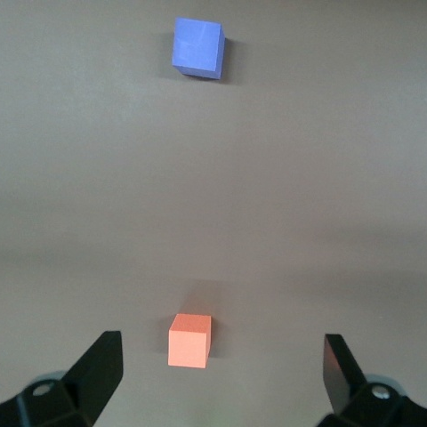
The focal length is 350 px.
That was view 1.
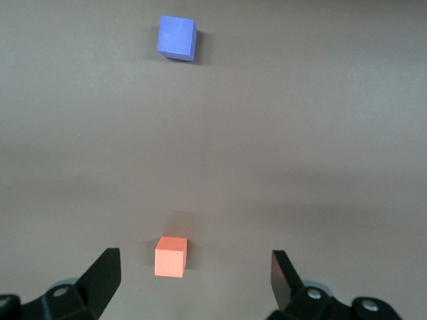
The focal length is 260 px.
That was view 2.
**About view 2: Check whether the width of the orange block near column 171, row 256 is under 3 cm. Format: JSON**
{"estimate": false}

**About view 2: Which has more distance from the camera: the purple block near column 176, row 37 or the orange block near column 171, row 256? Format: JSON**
{"estimate": "orange block"}

